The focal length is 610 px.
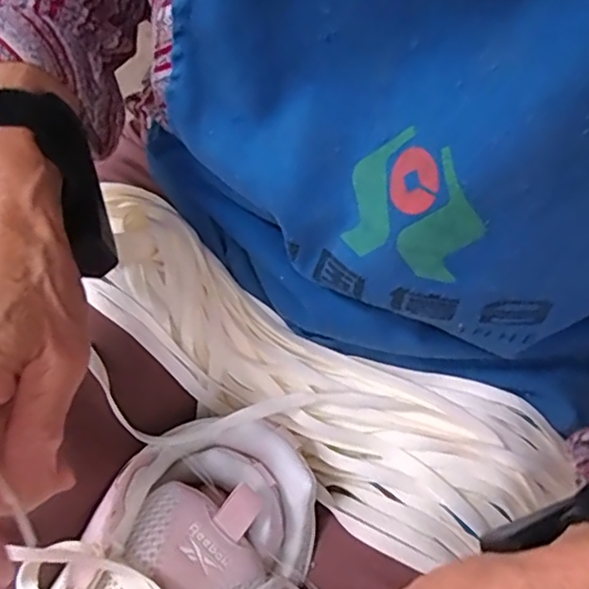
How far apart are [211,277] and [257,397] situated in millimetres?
75

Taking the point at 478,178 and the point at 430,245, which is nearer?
the point at 478,178

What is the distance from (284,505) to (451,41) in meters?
0.234

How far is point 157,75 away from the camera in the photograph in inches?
11.78

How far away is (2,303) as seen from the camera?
8.68 inches

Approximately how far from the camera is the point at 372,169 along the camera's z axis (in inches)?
10.09

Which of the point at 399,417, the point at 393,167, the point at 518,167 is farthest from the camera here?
the point at 399,417

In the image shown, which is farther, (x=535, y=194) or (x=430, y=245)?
(x=430, y=245)

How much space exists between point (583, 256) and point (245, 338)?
185mm

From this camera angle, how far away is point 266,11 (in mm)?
237

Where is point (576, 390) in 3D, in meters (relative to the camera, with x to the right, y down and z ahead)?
(0.166, 0.056, 0.358)

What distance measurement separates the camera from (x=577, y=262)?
0.803 feet

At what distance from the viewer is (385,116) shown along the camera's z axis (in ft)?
0.801

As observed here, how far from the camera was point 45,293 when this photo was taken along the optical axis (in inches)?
9.08

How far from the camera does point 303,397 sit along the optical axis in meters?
0.332

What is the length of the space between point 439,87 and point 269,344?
0.594 feet

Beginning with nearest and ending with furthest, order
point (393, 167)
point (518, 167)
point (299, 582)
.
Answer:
point (518, 167) → point (393, 167) → point (299, 582)

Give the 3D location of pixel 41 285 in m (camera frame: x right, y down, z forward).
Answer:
(-0.096, -0.003, 0.231)

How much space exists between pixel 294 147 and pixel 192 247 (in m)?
0.110

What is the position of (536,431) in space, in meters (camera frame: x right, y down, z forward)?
(0.136, 0.077, 0.344)

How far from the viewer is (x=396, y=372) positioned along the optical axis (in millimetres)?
351

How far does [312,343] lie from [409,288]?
0.336 feet

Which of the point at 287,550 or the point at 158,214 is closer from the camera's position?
the point at 287,550
